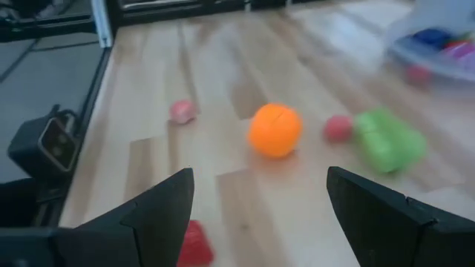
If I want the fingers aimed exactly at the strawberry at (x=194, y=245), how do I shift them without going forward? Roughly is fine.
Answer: left 2 in; down 3 in
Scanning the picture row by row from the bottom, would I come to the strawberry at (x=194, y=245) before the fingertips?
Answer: yes
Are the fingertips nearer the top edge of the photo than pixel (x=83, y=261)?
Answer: yes
